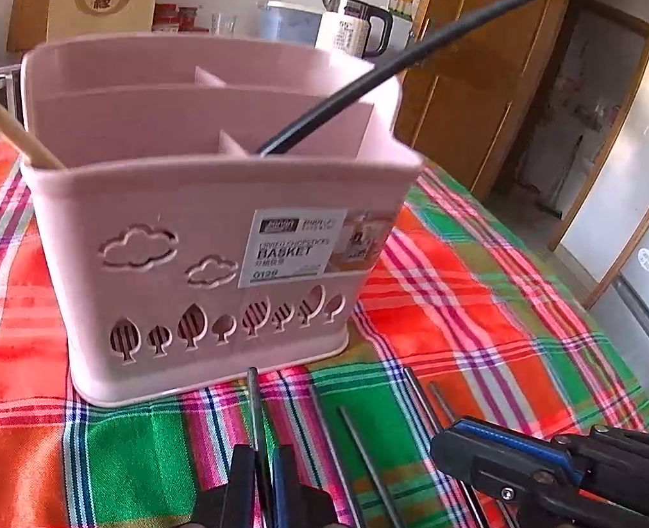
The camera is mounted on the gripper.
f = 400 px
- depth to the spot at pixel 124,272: 11.7 cm
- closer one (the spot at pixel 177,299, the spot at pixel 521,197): the spot at pixel 177,299
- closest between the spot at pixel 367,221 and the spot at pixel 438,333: the spot at pixel 367,221
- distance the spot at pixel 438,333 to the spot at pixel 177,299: 16.9 cm
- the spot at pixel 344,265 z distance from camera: 17.2 cm
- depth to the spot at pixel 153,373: 15.3 cm
